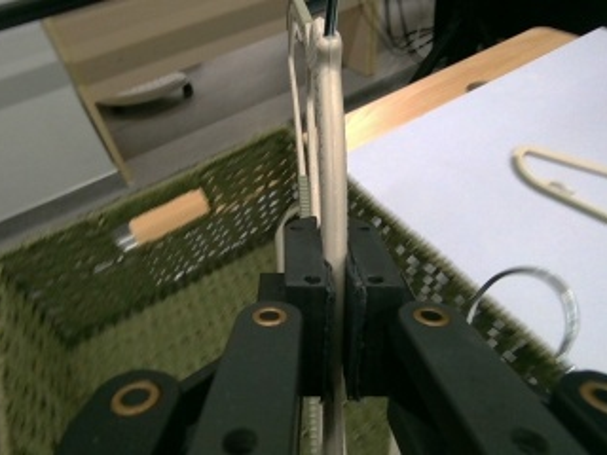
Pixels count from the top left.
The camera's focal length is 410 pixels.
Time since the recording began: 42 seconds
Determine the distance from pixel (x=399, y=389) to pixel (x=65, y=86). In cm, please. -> Roughly 139.2 cm in a straight line.
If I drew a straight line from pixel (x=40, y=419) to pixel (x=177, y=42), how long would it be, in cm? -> Just about 133.9 cm.
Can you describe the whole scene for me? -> A dark gripper holds a thin cream-coloured item upright over a woven olive-green basket. A tool with a light wooden handle is at the far side of the basket. To the right is a white surface with a wooden edge and a curved cream piece lying on it.
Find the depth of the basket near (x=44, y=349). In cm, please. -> The depth is 30.4 cm.
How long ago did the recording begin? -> 42 seconds ago
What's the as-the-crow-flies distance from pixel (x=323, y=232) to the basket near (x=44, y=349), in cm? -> Best guess: 30.9 cm.
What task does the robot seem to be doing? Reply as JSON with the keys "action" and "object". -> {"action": "holding above or in a basket", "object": "thin cream-coloured item"}
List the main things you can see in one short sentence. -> I can see a dark gripper, a thin cream item in its jaws, a woven basket, a tool with a wooden handle, a white surface, a curved cream piece and a shiny curved band.
